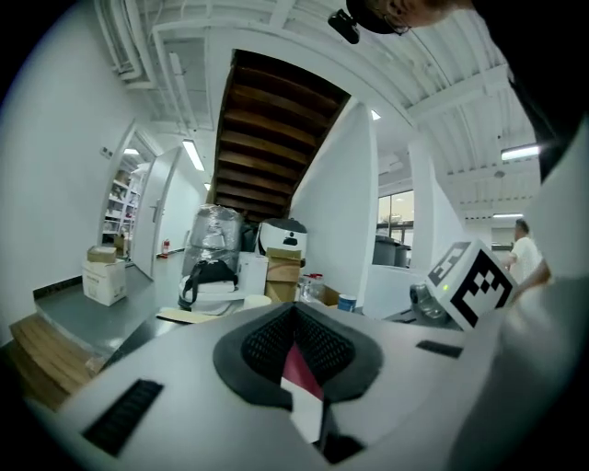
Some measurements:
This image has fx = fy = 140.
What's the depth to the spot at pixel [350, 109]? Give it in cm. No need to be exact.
That's 129 centimeters.
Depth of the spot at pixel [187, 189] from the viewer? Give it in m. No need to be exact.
I'd say 3.31 meters.
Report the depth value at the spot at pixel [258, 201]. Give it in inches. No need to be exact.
It's about 91 inches away.
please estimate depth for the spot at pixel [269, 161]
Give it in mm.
It's about 1815 millimeters away.
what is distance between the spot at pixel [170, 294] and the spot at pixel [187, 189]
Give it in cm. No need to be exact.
Estimated: 325 centimeters.
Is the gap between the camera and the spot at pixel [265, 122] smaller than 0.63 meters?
no
